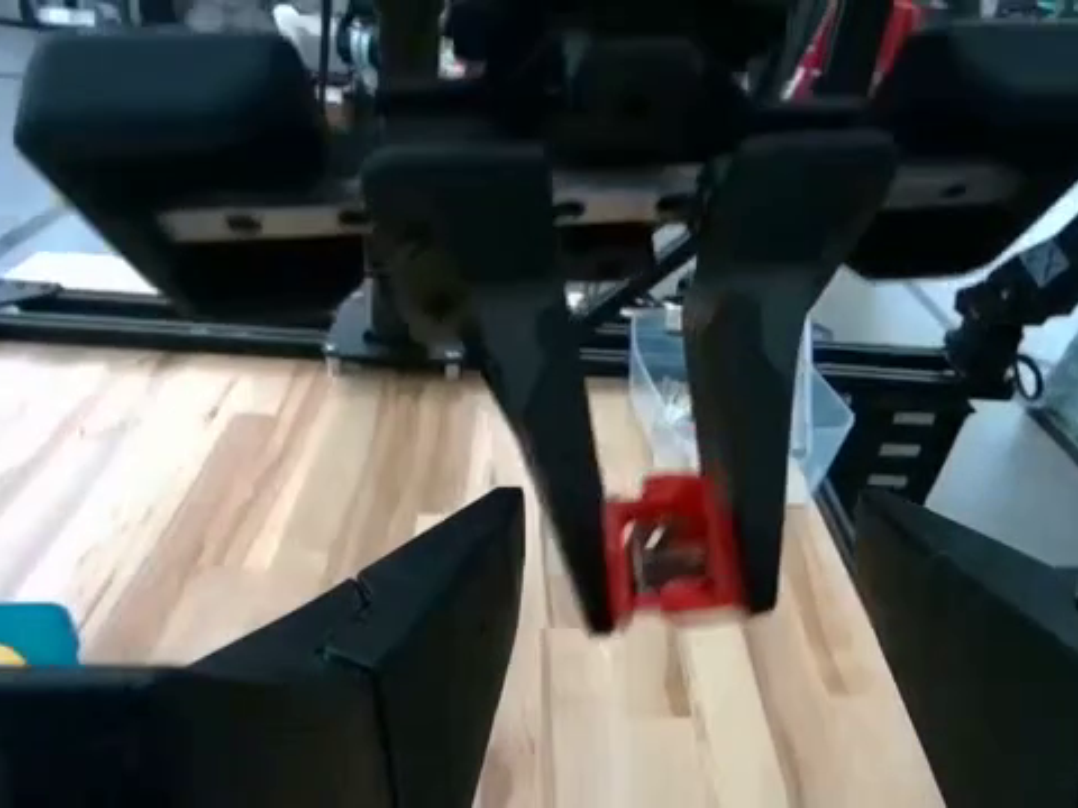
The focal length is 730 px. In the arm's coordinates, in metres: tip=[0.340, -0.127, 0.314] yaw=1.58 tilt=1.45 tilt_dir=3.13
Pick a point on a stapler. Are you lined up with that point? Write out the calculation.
Stapler: at (668, 551)
Spot straight below the gripper: (686, 581)
Error right in the picture: about -0.003 m
Error up in the picture: about 0.004 m
Picture right, in the arm's axes = (cos(yaw), sin(yaw)) = (cos(1.58), sin(1.58)) = (-0.009, 1.000)
Picture up, in the arm's axes = (-sin(yaw), cos(yaw)) = (-1.000, -0.009)
Move = error right * picture right + error up * picture up = -0.003 * (-0.009, 1.000) + 0.004 * (-1.000, -0.009) = (-0.004, -0.003) m
Target = tip + move = (0.340, -0.127) + (-0.004, -0.003) = (0.336, -0.130) m
Length of the move = sqrt((-0.004)^2 + (-0.003)^2) = 0.005 m
Lined up (within 0.02 m)? 0.005 < 0.02, so yes
